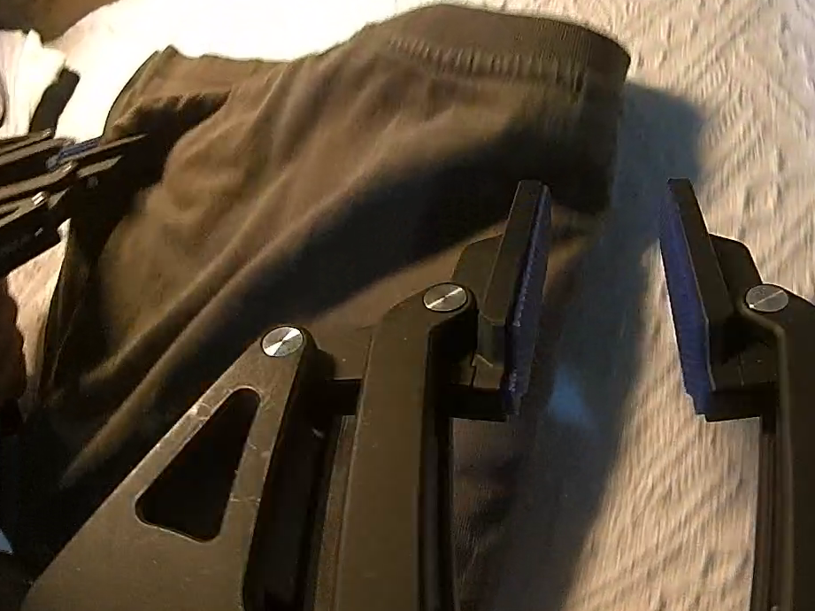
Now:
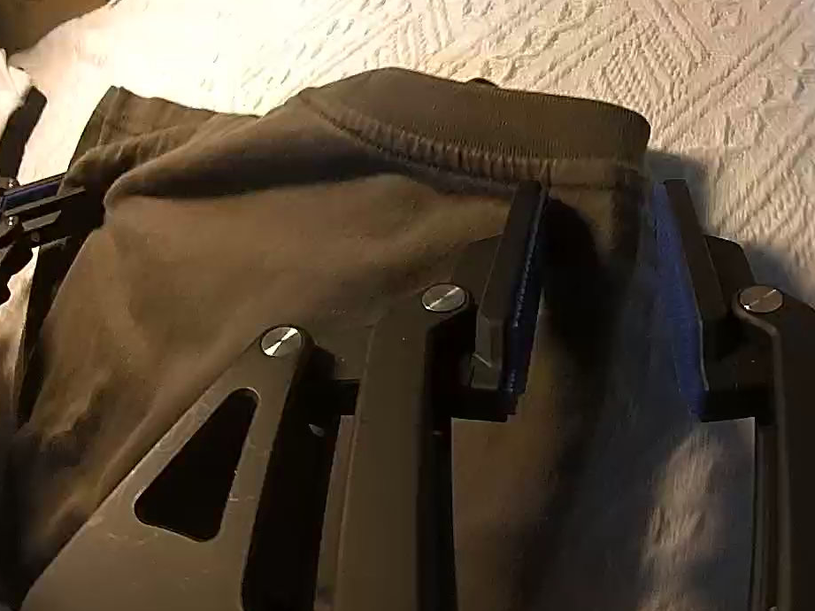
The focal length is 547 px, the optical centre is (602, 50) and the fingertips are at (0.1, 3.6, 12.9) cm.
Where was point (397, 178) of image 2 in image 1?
[422, 95]
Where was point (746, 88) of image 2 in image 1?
[685, 3]
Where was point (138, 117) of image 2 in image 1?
[183, 74]
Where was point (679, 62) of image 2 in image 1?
out of view
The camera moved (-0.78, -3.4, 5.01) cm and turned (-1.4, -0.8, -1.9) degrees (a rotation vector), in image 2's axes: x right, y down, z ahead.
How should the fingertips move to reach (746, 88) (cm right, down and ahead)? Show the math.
Same point in image 1: (685, 3)
Lens distortion: small
Corrected for the turn = (685, 3) rotated by (1.4, 0.8, 1.9) degrees = (695, -8)
Disparity in y = -8 - 88 = -96 px
Pixels from centre = -8 - 50 = -58 px
Depth = (focal length * move down - pixels from centre * move ahead) / disparity = (547 * (-3.4) - (-58) * 5.01) / (-96) = (-1859.8 - (-290.58)) / (-96) = -1569.22 / (-96) = 16.3 cm
Right of the camera = (x - centre x) * depth / focal length = (746 - 602) * 16.3 / 547 = 4.3 cm
Down from the camera = (y - centre y) * depth / focal length = (88 - 50) * 16.3 / 547 = 1.1 cm
From the fingertips = (right, down, depth) - fingertips = (4.3, 1.1, 16.3) - (0.1, 3.6, 12.9) = (4.2, -2.5, 3.4) cm
Would closing now pinch that exact spot? no
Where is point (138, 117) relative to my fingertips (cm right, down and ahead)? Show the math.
Same point in image 1: (183, 74)
Lens distortion: too large to triangulate
Depth by eye ~ 18.1 cm
Right of the camera ~ -21.2 cm
Down from the camera ~ 3.0 cm
From the fingertips = (right, down, depth) - fingertips = (-21.2, 3.0, 18.1) - (0.1, 3.6, 12.9) = (-21.3, -0.6, 5.2) cm
Would closing now pinch that exact spot? no
